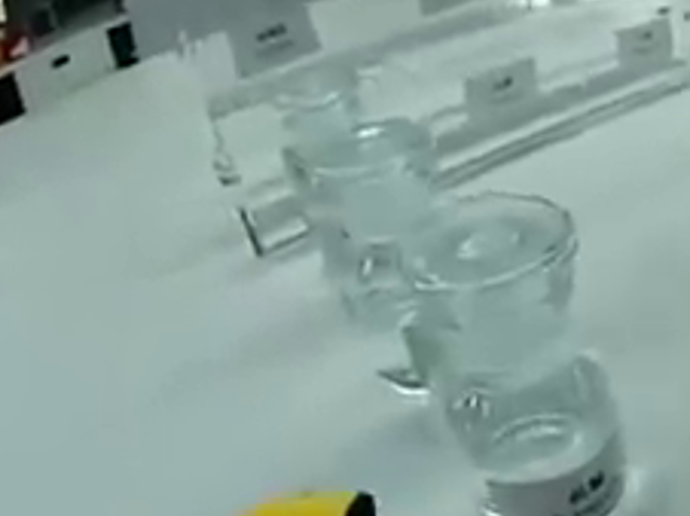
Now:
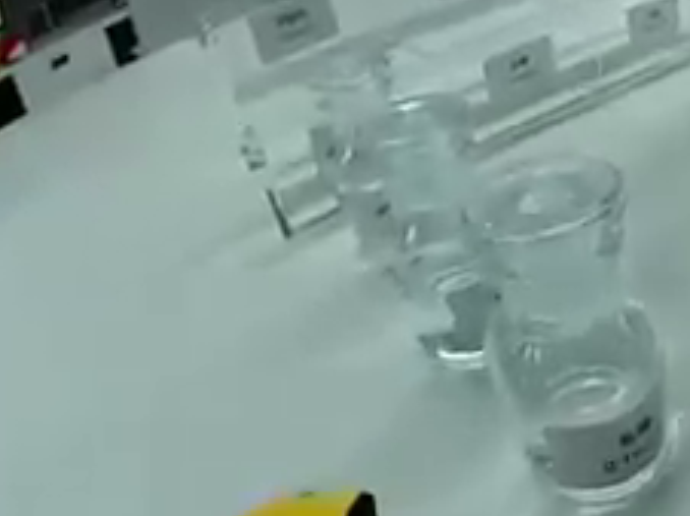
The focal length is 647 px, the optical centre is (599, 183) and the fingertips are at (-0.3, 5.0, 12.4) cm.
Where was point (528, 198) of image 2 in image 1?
[469, 242]
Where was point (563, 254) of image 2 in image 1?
[507, 302]
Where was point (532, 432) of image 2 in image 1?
[480, 480]
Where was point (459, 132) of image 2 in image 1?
[418, 162]
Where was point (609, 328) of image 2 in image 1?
[560, 377]
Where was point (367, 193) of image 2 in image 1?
[332, 219]
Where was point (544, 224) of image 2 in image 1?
[485, 271]
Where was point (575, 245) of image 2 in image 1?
[520, 293]
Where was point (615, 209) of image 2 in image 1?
[562, 255]
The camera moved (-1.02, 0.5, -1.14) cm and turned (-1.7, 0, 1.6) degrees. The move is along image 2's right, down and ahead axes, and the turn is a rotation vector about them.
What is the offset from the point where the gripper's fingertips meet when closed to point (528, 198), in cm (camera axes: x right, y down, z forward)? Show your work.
Same point in image 1: (469, 242)
Lens distortion: small
With the camera's turn undone = (469, 242) rotated by (1.7, 0, -1.6) degrees = (471, 226)
Shift in x = 471 - 528 = -57 px
Pixels from centre = 471 - 599 = -128 px
Depth = (focal length * move right - pixels from centre * move ahead) / shift = (647 * (-1.02) - (-128) * (-1.14)) / (-57) = (-659.94 - 145.92) / (-57) = -805.86 / (-57) = 14.1 cm
Right of the camera = (x - centre x) * depth / focal length = (528 - 599) * 14.1 / 647 = -1.5 cm
Down from the camera = (y - centre y) * depth / focal length = (198 - 183) * 14.1 / 647 = 0.3 cm
From the fingertips = (right, down, depth) - fingertips = (-1.5, 0.3, 14.1) - (-0.3, 5.0, 12.4) = (-1.2, -4.7, 1.7) cm
If I closed now, would that point be between the fingertips? no
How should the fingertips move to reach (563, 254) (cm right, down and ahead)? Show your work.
Same point in image 1: (507, 302)
Lens distortion: small
With the camera's turn undone = (507, 302) rotated by (1.7, 0, -1.6) degrees = (511, 285)
Shift in x = 511 - 563 = -52 px
Pixels from centre = 511 - 599 = -88 px
Depth = (focal length * move right - pixels from centre * move ahead) / shift = (647 * (-1.02) - (-88) * (-1.14)) / (-52) = (-659.94 - 100.32) / (-52) = -760.26 / (-52) = 14.6 cm
Right of the camera = (x - centre x) * depth / focal length = (563 - 599) * 14.6 / 647 = -0.8 cm
Down from the camera = (y - centre y) * depth / focal length = (254 - 183) * 14.6 / 647 = 1.6 cm
From the fingertips = (right, down, depth) - fingertips = (-0.8, 1.6, 14.6) - (-0.3, 5.0, 12.4) = (-0.5, -3.4, 2.2) cm
If I closed now, would that point be between the fingertips? no
